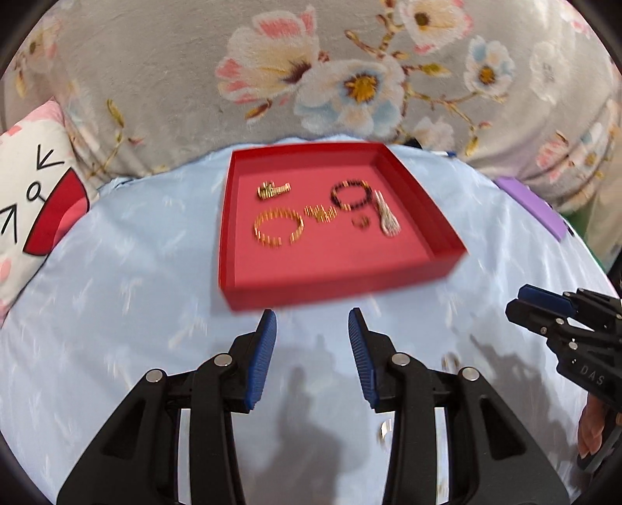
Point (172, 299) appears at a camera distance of 21.5 cm.
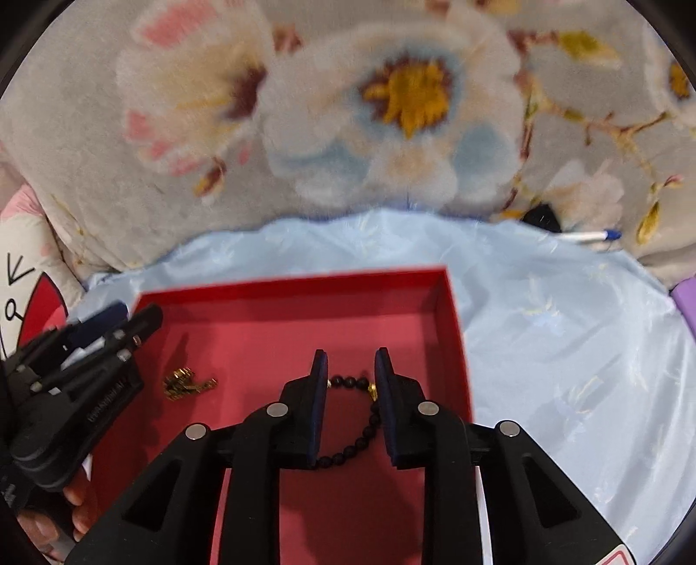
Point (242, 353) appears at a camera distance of 18.9 cm.
